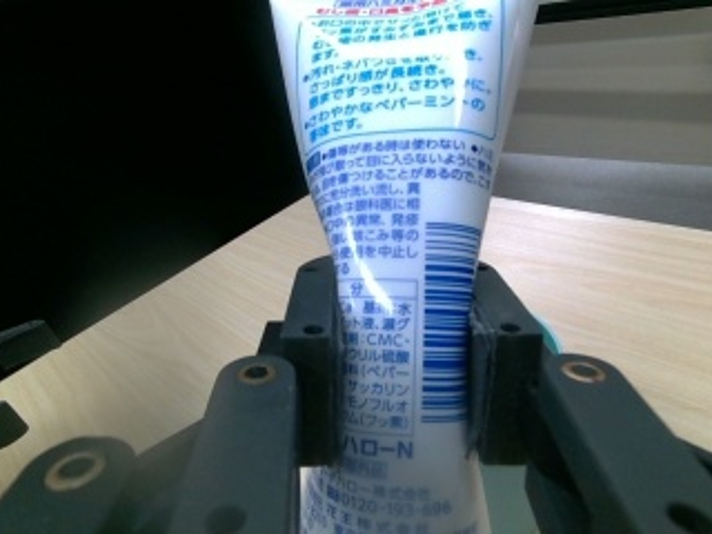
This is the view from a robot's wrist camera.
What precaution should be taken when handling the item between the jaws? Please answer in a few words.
Grip gently; avoid squeezing it hard.
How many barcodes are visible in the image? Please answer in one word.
One
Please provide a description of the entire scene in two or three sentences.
A black two-jawed gripper holds a white plastic tube printed with blue Japanese text and a blue barcode. Behind it is a light wood-grain surface, with a large dark area to the left and a grey background to the upper right. Part of a teal-edged object is visible behind the gripper.
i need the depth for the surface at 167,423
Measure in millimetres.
361
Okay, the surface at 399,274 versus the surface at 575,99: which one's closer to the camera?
surface at 399,274
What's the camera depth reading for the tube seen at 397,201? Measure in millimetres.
84
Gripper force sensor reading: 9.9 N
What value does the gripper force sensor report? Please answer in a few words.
9.9 N
